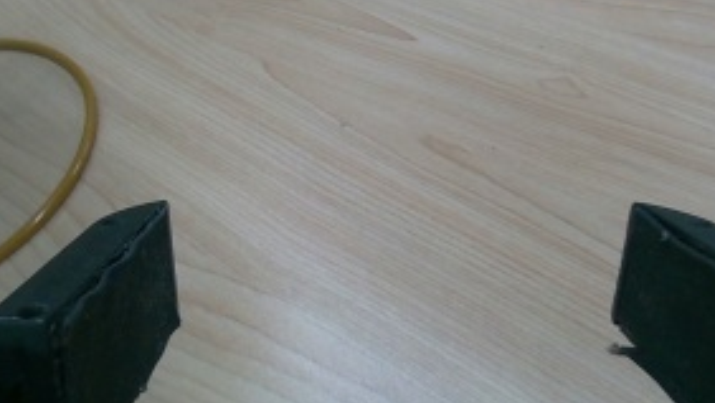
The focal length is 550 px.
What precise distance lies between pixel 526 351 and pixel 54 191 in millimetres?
200

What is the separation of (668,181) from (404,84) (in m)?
0.12

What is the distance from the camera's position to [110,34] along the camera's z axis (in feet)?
0.97

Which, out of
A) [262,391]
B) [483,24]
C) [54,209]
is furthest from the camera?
[483,24]

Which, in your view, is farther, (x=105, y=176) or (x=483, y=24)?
(x=483, y=24)

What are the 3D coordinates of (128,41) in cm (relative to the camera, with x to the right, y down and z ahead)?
(-12.3, -8.6, 29.2)

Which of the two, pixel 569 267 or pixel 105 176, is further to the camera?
pixel 105 176

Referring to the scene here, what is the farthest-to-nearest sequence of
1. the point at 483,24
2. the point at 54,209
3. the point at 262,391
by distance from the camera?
the point at 483,24 → the point at 54,209 → the point at 262,391

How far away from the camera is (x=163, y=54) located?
0.28 meters

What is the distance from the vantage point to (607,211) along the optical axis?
21.8 centimetres

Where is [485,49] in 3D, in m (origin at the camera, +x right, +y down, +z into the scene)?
(0.063, -0.075, 0.271)

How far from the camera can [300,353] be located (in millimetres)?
194

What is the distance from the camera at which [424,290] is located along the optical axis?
20.4 cm

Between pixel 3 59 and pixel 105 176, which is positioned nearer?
pixel 105 176

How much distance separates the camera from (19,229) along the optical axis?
0.22m

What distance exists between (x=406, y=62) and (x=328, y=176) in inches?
3.00

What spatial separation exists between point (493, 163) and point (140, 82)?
0.18 metres

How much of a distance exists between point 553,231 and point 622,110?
73 mm

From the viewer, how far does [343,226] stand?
8.71 inches

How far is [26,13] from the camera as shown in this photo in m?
0.31

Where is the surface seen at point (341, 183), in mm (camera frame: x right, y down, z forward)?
(-7, -7, 232)

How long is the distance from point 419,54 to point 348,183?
0.08m

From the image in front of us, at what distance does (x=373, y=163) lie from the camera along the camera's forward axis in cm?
23.7
